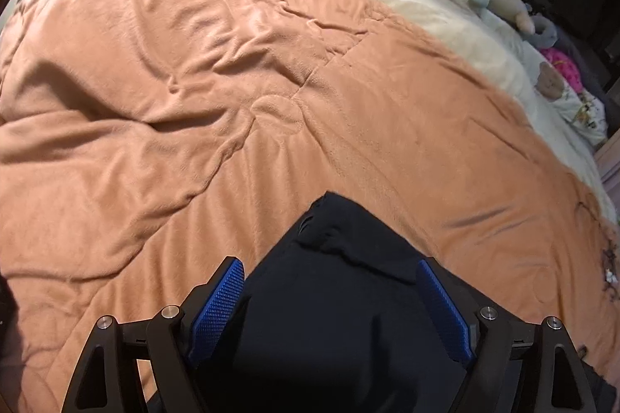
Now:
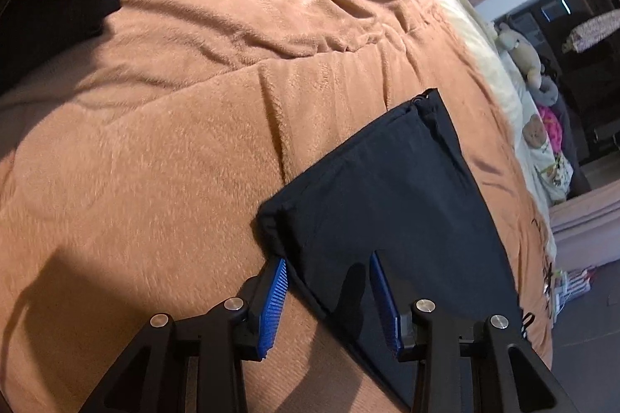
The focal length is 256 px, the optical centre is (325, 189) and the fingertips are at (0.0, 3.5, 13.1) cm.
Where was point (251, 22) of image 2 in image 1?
[78, 248]
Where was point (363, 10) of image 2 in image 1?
[209, 112]
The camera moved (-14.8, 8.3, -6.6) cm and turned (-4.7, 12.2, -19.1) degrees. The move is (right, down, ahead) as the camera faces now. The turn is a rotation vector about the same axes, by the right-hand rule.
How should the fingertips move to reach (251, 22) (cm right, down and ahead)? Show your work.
Match in image 1: (78, 248)
Lens distortion: too large to triangulate
Depth by eye ≈ 13.7 cm
Right of the camera ≈ -4.9 cm
Down from the camera ≈ -11.0 cm
From the fingertips = (right, down, depth) − fingertips = (-4.9, -11.0, 13.7) − (0.0, 3.5, 13.1) = (-4.9, -14.5, 0.6) cm
Would the fingertips close on that exact spot? no
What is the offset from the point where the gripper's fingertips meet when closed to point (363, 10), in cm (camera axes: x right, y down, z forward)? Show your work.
Match in image 1: (209, 112)
Lens distortion: too large to triangulate
Depth by eye ≈ 23.3 cm
Right of the camera ≈ 4.3 cm
Down from the camera ≈ -20.1 cm
From the fingertips = (right, down, depth) − fingertips = (4.3, -20.1, 23.3) − (0.0, 3.5, 13.1) = (4.3, -23.6, 10.2) cm
Would the fingertips close on that exact spot? no
